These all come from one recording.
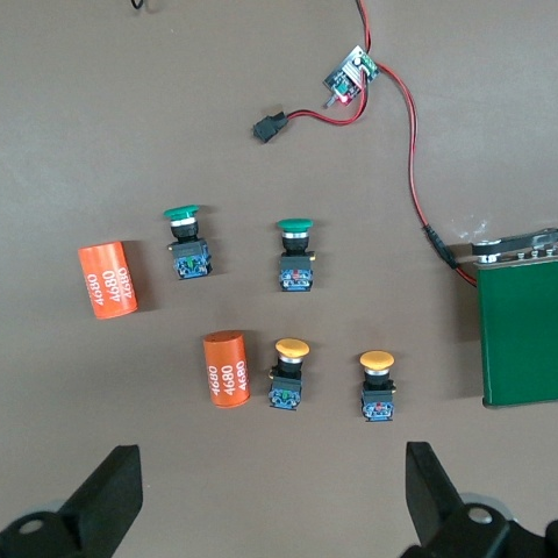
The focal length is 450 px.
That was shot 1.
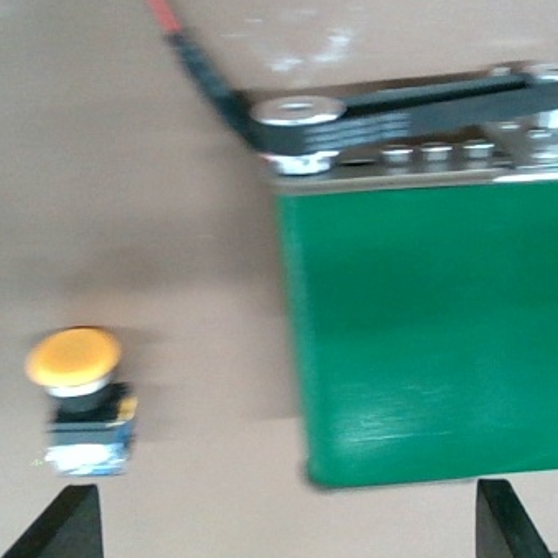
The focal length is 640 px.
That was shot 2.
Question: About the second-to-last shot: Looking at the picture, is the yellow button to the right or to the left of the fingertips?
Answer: right

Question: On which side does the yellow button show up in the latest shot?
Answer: left

